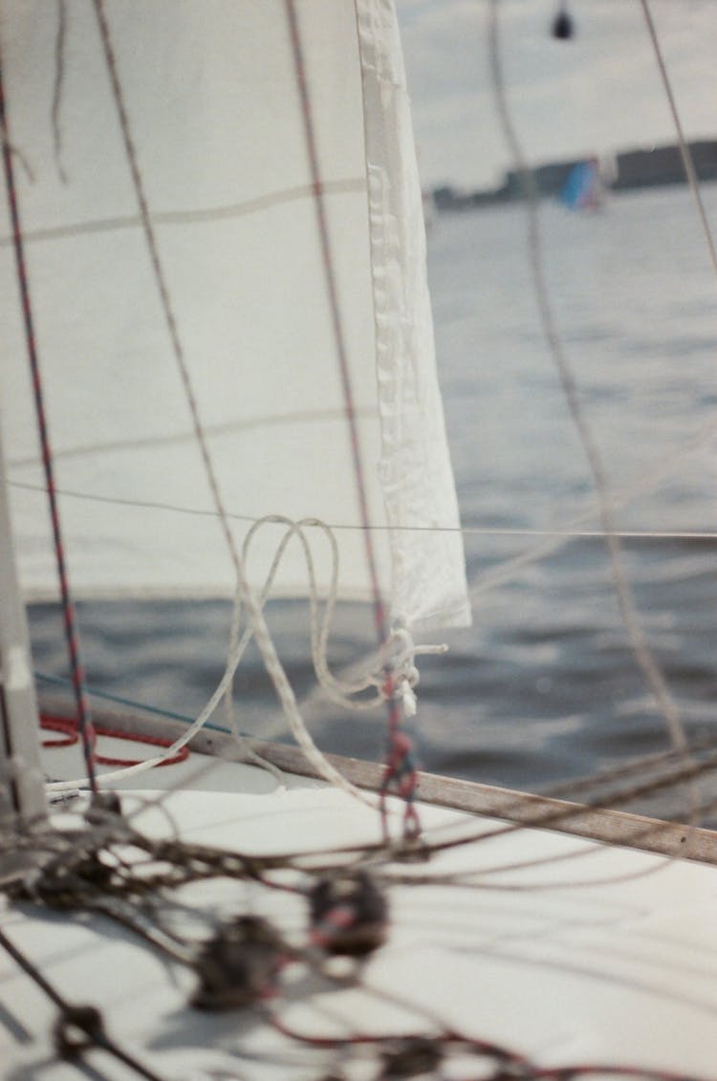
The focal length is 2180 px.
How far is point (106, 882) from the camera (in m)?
2.31
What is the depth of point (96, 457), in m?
2.64
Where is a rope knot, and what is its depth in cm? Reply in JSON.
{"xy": [402, 667], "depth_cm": 239.7}
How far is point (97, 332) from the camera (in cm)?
258.9
